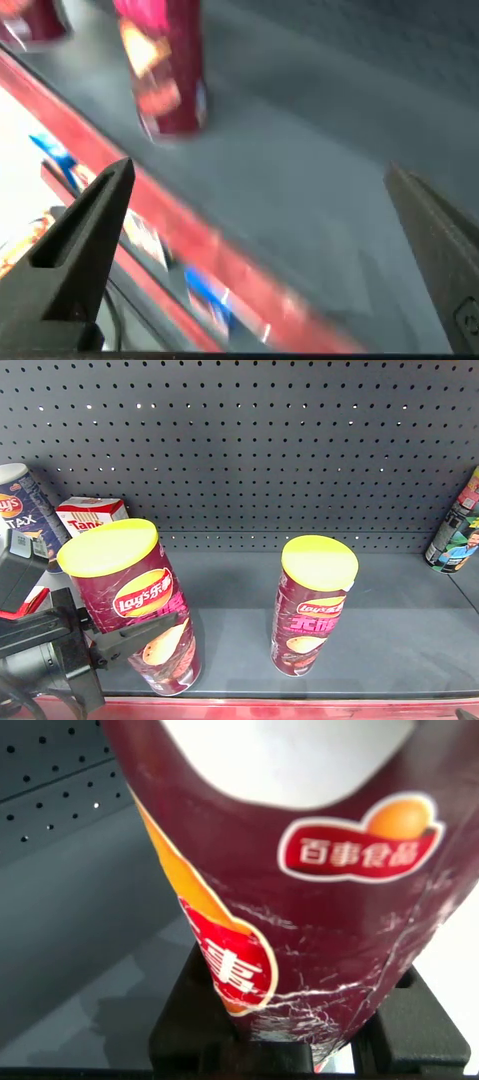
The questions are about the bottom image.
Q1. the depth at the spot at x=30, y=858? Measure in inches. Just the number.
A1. 12.3

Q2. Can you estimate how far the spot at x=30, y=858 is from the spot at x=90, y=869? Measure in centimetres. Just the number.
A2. 5.6

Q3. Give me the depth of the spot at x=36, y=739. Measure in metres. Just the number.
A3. 0.273

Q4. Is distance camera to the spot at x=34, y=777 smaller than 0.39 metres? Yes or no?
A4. Yes

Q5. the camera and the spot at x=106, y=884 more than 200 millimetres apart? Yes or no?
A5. Yes

